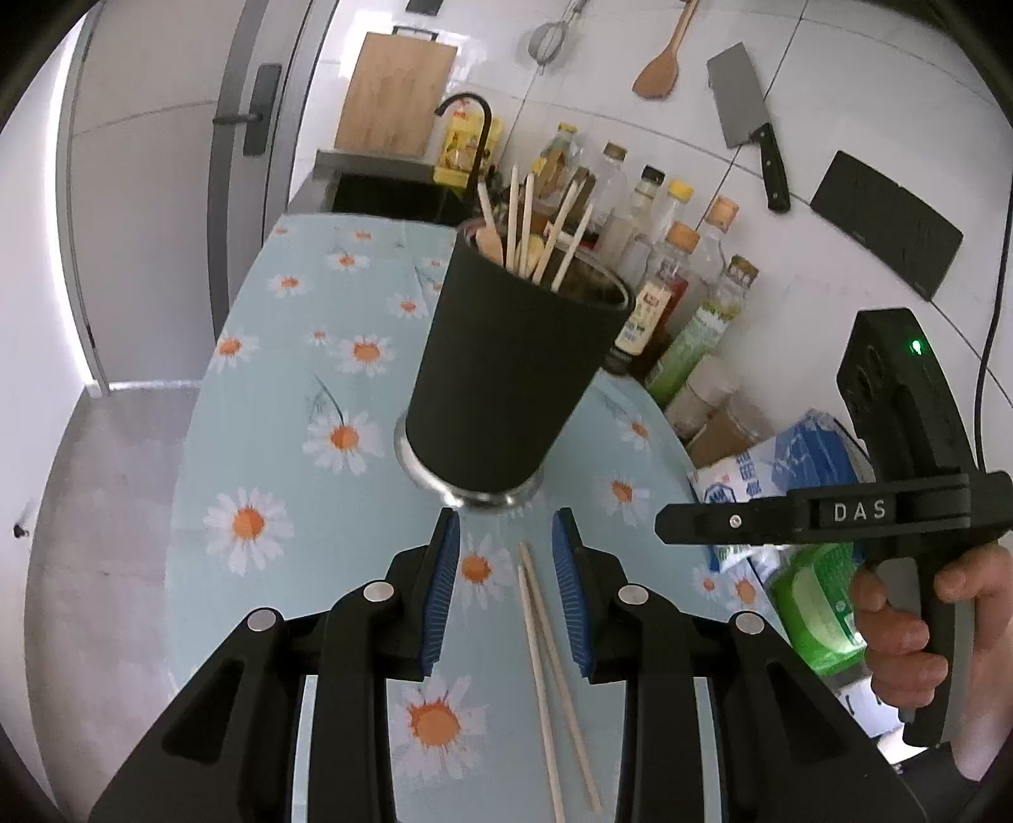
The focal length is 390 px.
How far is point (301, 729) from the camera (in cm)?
13.2
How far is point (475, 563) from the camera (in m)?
0.240
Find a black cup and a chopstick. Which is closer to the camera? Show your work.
Black cup: at (511, 358), depth ≈ 19.2 cm
Chopstick: at (525, 555), depth ≈ 25.4 cm
Depths: 19.2 < 25.4
Answer: black cup
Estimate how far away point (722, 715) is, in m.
0.050
